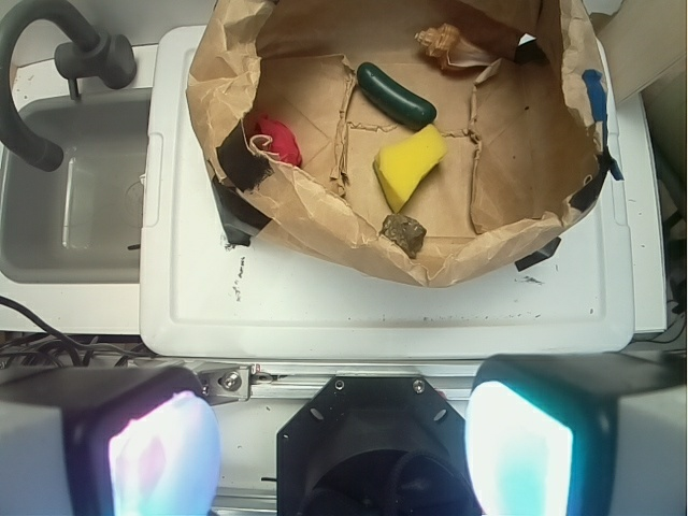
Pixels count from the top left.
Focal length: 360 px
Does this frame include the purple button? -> No.
Can you see a sink? -> Yes.
Where in the image can you see the black faucet? -> (105, 62)
